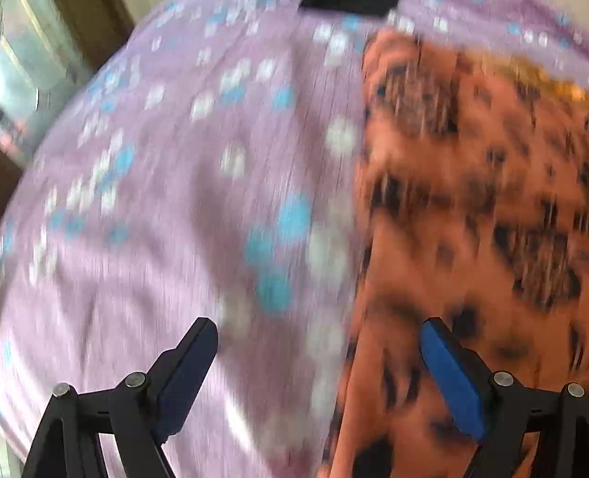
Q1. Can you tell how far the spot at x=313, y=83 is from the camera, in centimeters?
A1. 21.8 cm

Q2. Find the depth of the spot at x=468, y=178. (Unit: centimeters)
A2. 14.4 cm

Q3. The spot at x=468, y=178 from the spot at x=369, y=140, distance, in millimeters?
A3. 64 mm

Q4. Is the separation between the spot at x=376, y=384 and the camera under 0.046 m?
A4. no

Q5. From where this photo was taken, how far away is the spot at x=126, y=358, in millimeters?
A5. 129 mm

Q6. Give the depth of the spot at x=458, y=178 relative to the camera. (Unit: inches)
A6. 5.7 in

